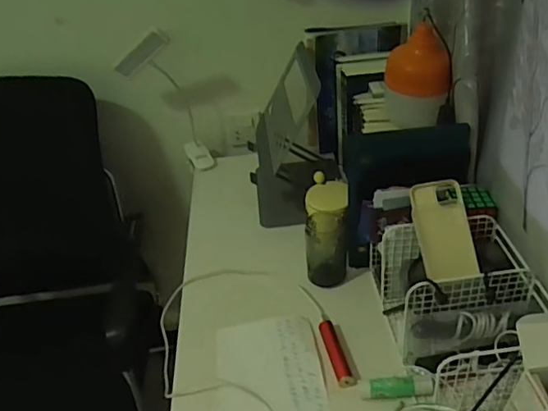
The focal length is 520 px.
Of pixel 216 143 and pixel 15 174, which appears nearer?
pixel 216 143

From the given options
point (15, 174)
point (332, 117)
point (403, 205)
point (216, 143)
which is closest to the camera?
point (403, 205)

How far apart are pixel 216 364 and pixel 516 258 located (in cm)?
46.3

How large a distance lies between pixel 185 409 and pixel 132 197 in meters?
0.765

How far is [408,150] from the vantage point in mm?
816

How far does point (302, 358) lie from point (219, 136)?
0.756 m

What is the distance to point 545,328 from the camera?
544 millimetres

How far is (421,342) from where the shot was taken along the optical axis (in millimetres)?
691

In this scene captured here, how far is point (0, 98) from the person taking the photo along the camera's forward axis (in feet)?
4.601

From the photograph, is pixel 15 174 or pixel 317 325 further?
pixel 15 174

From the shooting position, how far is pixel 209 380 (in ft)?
2.490

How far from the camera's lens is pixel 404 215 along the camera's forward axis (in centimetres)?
83.1

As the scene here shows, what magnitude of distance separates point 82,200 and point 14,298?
363mm

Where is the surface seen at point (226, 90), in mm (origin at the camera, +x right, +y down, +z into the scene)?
(-120, -288, 1329)

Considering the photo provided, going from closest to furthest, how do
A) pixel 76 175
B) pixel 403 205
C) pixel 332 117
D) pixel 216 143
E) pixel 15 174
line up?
pixel 403 205, pixel 332 117, pixel 216 143, pixel 15 174, pixel 76 175

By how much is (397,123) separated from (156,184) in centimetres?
72.6

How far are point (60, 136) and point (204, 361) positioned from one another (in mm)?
1084

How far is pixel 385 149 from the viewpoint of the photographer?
2.665 feet

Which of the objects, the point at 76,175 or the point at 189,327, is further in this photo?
the point at 76,175

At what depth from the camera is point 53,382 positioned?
1.631m

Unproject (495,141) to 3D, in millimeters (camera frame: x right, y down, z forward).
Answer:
(328, -95, 758)

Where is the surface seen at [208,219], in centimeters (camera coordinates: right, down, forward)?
(-13.5, 2.9, 110.3)

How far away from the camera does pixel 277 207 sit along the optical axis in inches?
43.37
